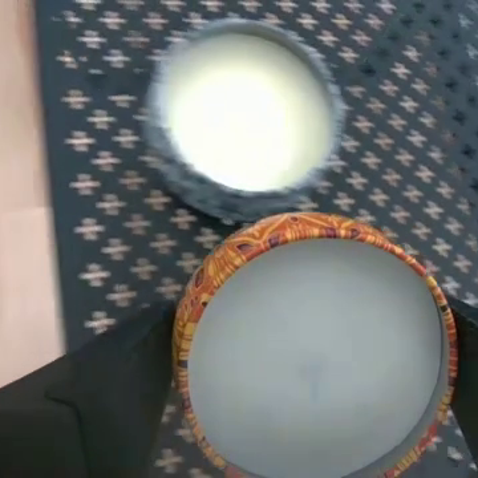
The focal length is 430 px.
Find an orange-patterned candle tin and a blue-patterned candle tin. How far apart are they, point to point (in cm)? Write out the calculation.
Orange-patterned candle tin: pixel (315, 337), depth: about 8.8 cm
Blue-patterned candle tin: pixel (239, 113), depth: about 13.5 cm
Difference across the image: about 6.2 cm
Depth difference = 13.5 - 8.8 = 4.7 cm
Distance = sqrt(difference across the image^2 + depth difference^2) = sqrt(6.2^2 + 4.7^2) = 7.8 cm
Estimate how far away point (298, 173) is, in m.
0.13
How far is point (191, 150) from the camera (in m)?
0.13
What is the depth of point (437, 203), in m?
0.18
